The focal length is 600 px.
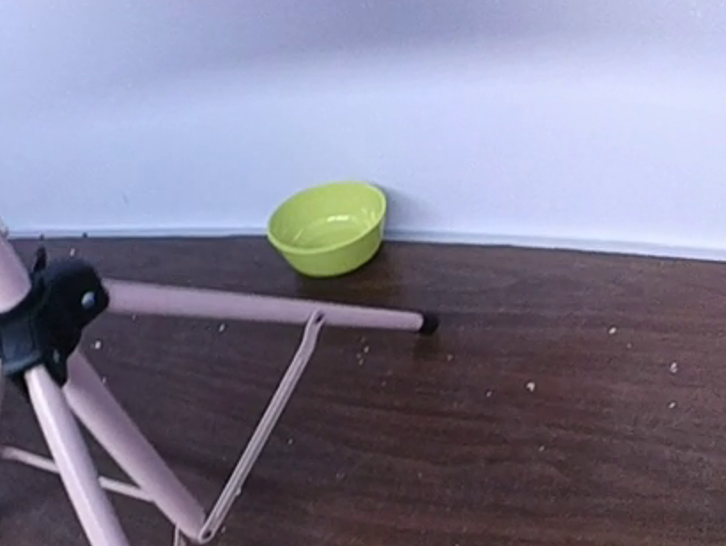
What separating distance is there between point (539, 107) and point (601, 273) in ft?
0.500

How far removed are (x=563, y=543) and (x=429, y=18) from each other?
404mm

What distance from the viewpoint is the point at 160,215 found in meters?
0.715

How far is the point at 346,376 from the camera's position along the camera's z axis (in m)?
0.468

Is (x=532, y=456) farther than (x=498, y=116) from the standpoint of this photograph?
No

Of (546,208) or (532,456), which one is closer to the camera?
(532,456)

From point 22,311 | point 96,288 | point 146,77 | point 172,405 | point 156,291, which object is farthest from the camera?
point 146,77

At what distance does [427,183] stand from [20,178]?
1.889 feet

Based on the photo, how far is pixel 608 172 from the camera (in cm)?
50.3

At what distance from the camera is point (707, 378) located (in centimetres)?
39.6

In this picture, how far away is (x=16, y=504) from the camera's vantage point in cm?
42.1

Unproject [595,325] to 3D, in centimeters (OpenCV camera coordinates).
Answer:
(18.7, 3.9, 45.8)

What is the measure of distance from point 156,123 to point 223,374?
0.304 m

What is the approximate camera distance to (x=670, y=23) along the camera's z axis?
1.323 feet

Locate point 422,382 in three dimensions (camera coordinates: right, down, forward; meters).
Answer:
(0.045, 0.082, 0.448)

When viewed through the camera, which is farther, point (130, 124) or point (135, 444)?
point (130, 124)

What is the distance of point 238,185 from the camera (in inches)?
25.44

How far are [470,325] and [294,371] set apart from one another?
191mm

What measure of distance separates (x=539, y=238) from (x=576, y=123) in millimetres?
122

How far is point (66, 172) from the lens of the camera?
716 mm

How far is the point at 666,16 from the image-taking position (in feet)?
1.315

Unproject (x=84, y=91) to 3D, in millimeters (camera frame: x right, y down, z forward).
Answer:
(-316, -215, 621)

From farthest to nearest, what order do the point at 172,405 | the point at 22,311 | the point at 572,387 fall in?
the point at 172,405, the point at 572,387, the point at 22,311
